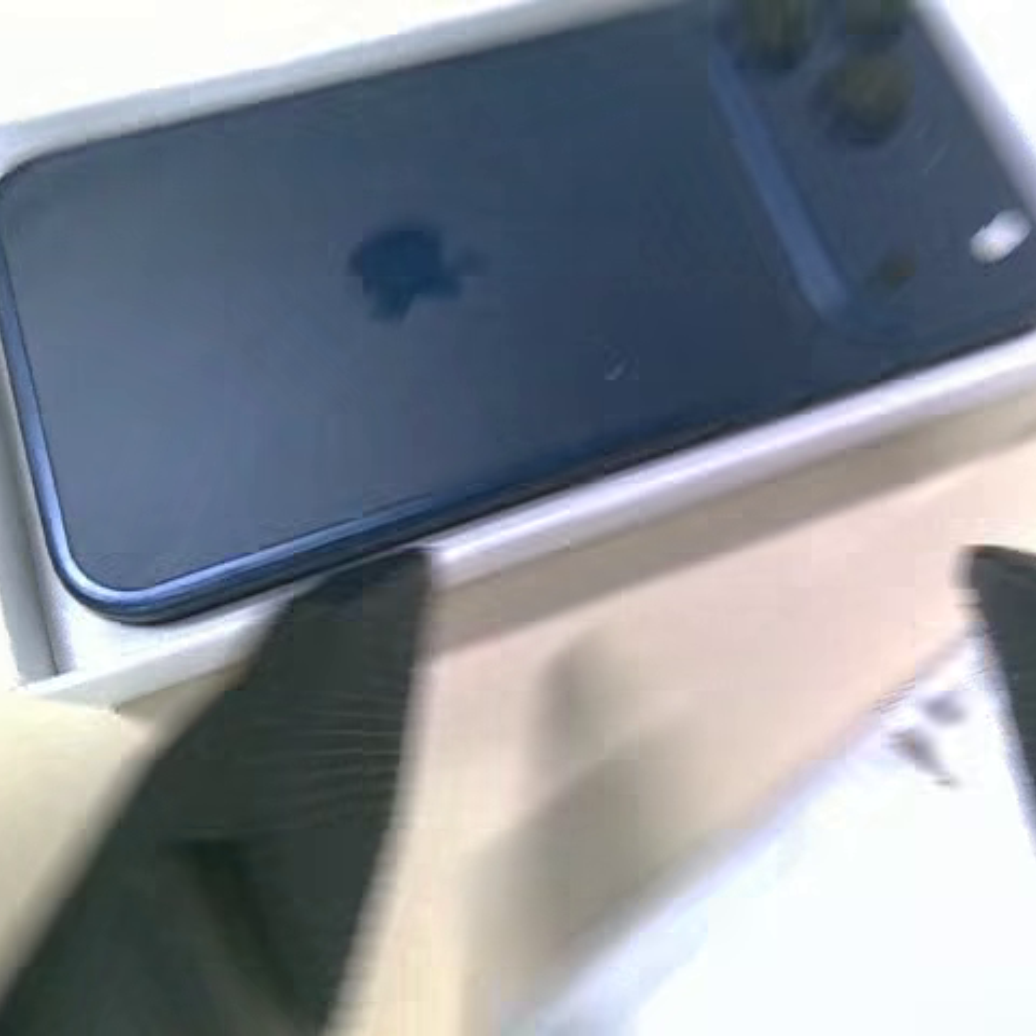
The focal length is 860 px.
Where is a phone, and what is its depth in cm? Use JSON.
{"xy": [324, 324], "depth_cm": 12.5}
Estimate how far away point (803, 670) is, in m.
0.13
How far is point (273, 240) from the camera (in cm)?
12.9
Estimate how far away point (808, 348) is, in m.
0.14
